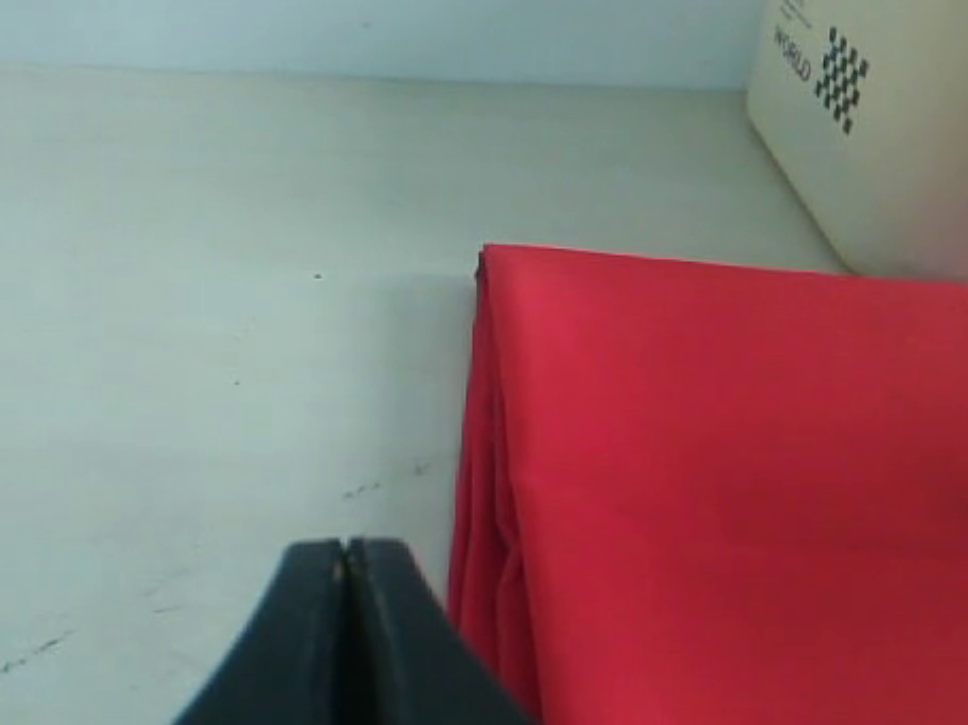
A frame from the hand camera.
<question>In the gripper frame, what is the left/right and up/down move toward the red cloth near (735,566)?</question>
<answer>Shift 12.1 centimetres to the right and 10.8 centimetres down.</answer>
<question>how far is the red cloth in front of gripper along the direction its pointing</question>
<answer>About 17.8 centimetres along the axis.</answer>
